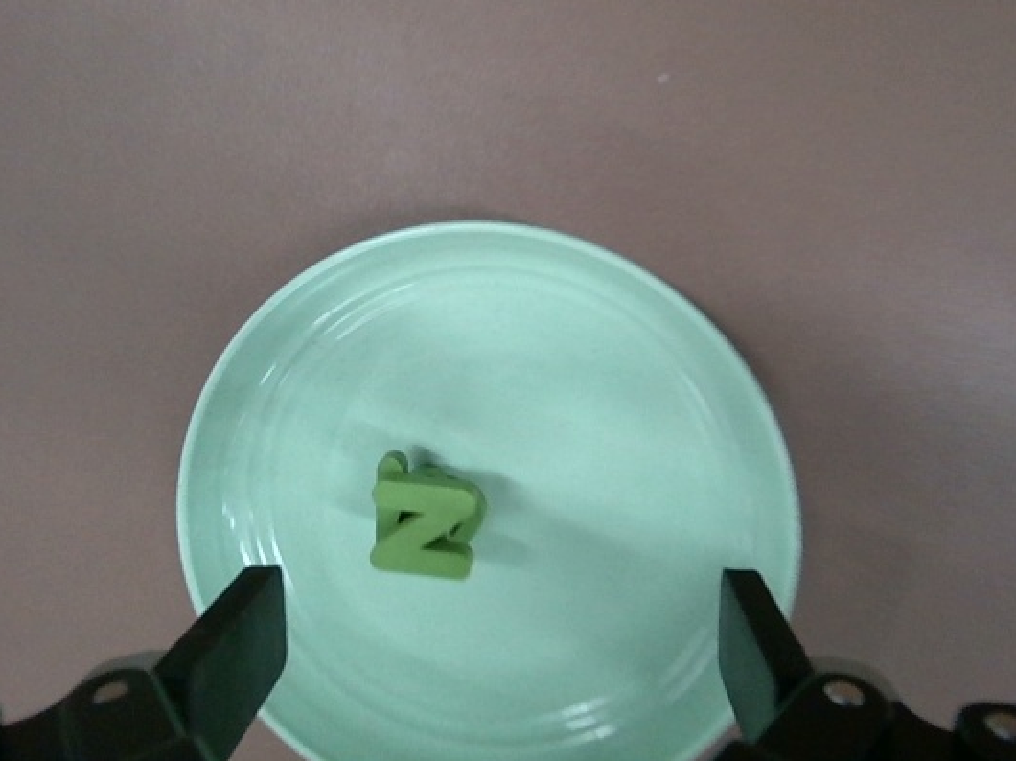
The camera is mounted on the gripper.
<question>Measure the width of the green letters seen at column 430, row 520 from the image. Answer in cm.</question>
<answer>3.4</answer>
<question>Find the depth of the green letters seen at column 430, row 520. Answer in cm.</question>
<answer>24.1</answer>
